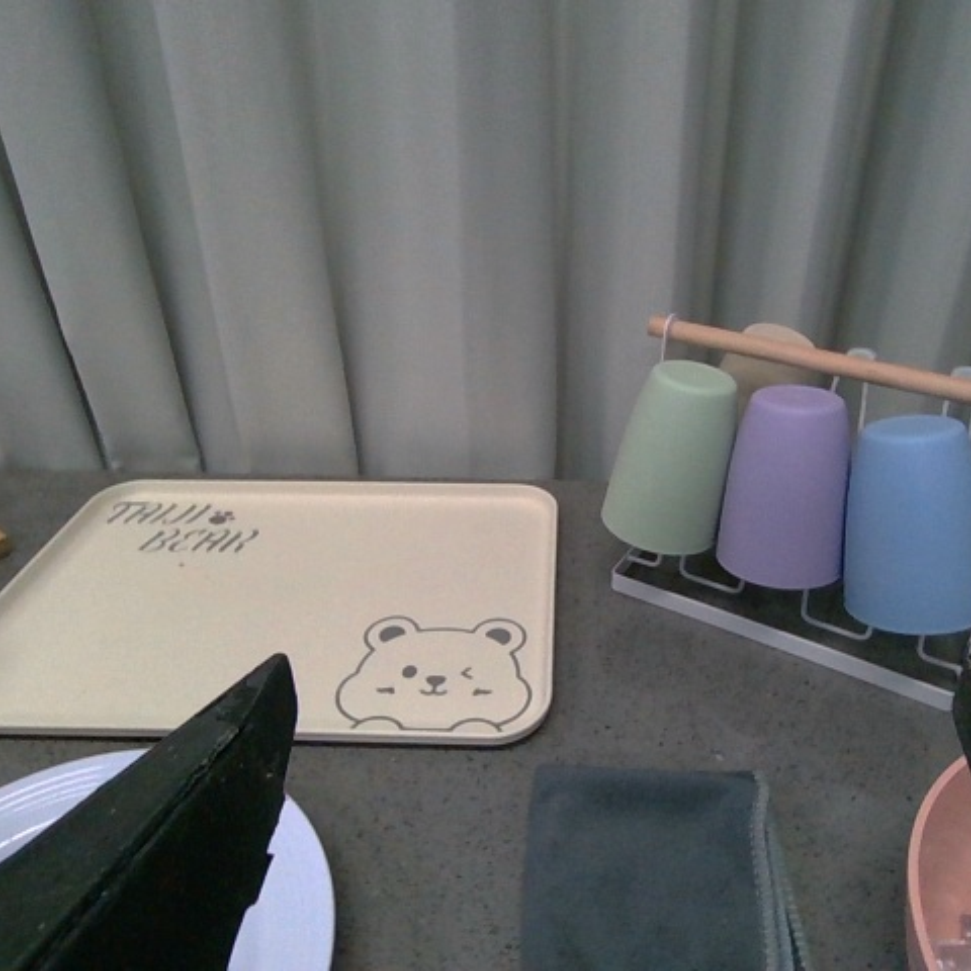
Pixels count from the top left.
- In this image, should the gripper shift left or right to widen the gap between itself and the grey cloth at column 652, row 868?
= left
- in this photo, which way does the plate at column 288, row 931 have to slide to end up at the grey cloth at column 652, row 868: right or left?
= right
